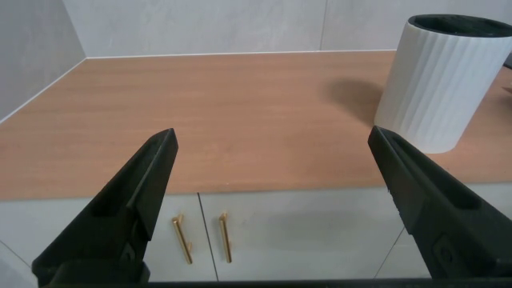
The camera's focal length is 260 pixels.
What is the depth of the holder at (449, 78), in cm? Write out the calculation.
Physical span ≈ 14.7 cm
Opposite edges: (397, 48), (483, 98)
Apparent span = √((483 - 397)² + (98 - 48)²) = 99 px
Depth = focal length × physical span / apparent span = 260 × 14.7 / 99 = 38.6 cm
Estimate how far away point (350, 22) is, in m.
0.829
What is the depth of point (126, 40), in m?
0.827
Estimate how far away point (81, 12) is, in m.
0.771
